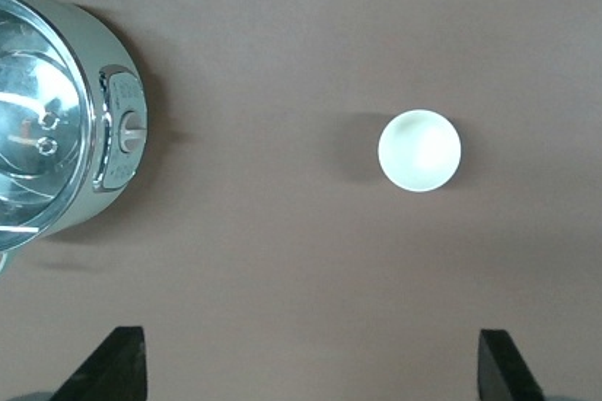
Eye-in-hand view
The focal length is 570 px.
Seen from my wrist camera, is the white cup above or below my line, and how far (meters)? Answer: 0.025 m up.
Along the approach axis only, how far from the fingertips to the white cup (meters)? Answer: 0.417 m.
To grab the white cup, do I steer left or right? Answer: Right.
